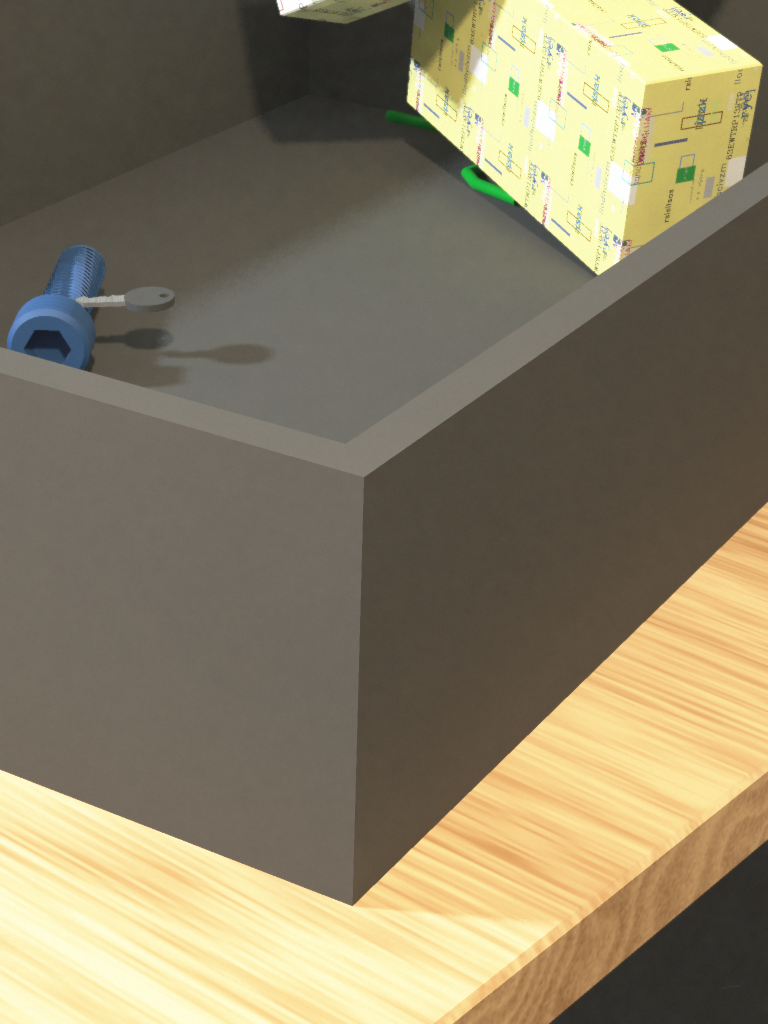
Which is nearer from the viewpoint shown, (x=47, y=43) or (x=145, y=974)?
(x=145, y=974)

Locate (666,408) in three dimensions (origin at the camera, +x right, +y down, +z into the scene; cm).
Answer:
(8.4, -3.1, 67.1)

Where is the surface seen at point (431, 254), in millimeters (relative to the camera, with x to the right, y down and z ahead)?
(21, -112, 981)

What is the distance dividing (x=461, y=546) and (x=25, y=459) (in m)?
0.112

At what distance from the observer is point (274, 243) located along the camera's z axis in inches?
38.90

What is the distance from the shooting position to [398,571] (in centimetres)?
54.2

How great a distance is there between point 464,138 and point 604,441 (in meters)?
0.430

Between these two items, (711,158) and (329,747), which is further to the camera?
(711,158)

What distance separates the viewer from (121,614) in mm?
571

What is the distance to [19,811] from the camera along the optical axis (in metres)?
0.601

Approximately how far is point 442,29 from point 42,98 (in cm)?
18.5

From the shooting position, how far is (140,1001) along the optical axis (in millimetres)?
532

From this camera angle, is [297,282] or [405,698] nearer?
[405,698]

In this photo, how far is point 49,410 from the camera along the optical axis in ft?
1.828

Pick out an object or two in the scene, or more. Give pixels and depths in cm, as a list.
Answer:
- box (588, 110): 93.4 cm
- key (135, 300): 85.5 cm

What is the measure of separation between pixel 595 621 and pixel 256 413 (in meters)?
0.207

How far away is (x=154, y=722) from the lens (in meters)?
0.580

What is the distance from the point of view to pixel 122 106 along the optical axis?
105.3cm
